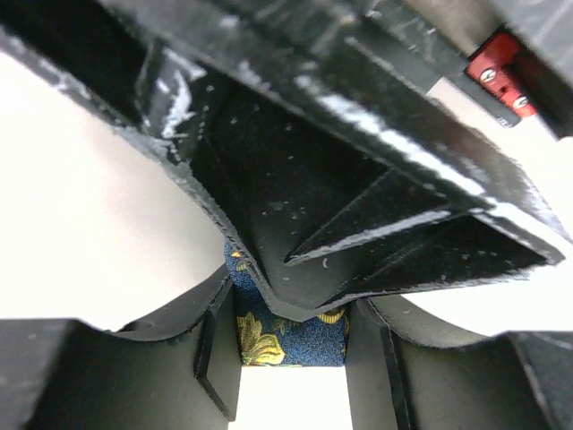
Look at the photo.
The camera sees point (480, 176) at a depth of 4.6cm.
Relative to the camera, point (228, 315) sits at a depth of 9.9cm.
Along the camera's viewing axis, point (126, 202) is 14.8cm out.
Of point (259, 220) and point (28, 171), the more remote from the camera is point (28, 171).
